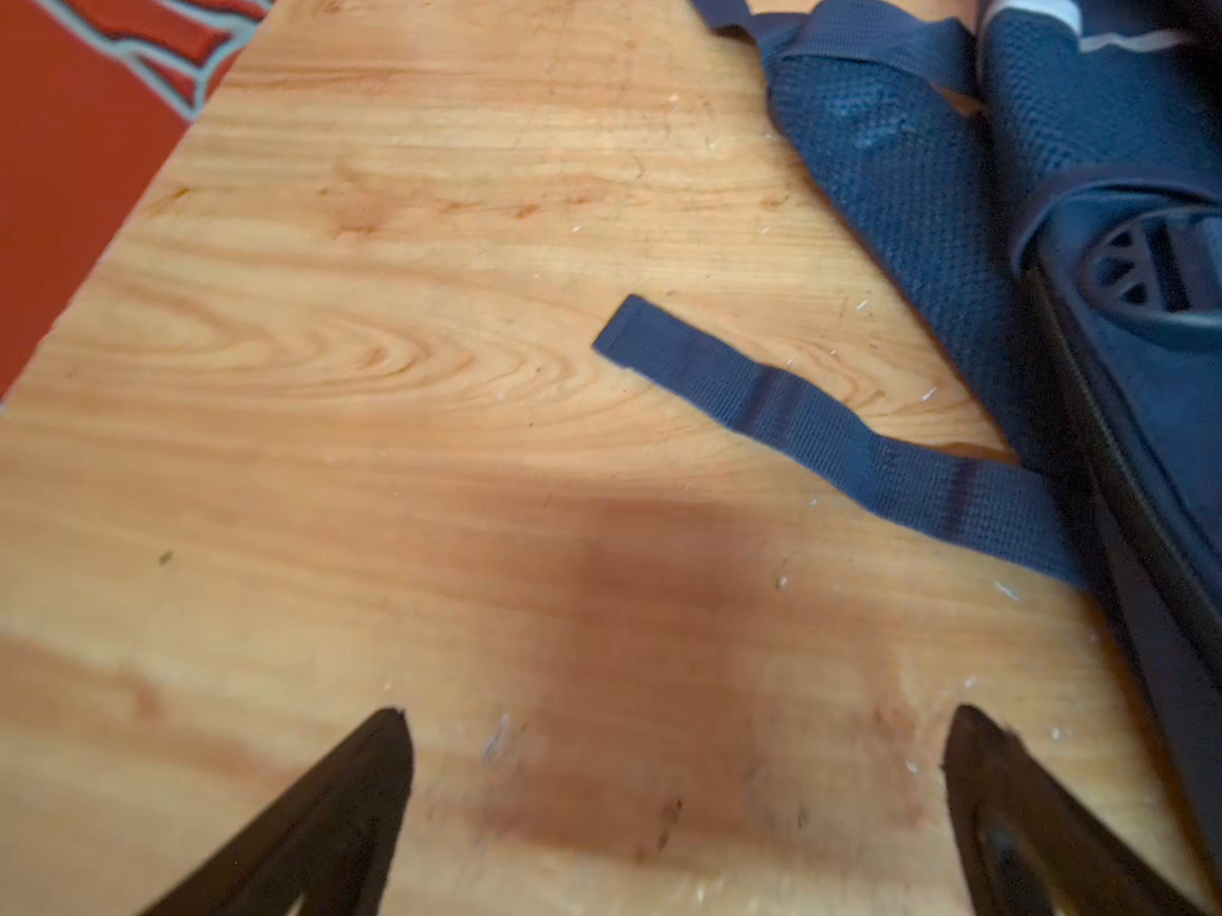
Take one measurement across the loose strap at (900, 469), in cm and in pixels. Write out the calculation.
Actual size ≈ 14.9 cm
Edge pixels: (599, 336), (1065, 542)
Apparent size = √((1065 − 599)² + (542 − 336)²) = 510 px
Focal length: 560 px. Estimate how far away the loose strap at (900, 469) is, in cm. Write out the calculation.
Distance = focal length × actual size / apparent size = 560 × 14.9 / 510 = 16.4 cm
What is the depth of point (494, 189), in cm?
23.3
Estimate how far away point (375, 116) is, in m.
0.258
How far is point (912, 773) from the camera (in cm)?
13.9
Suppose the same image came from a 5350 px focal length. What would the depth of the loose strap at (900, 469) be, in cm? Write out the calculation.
Distance = focal length × actual size / apparent size = 5350 × 14.9 / 510 = 156.3 cm
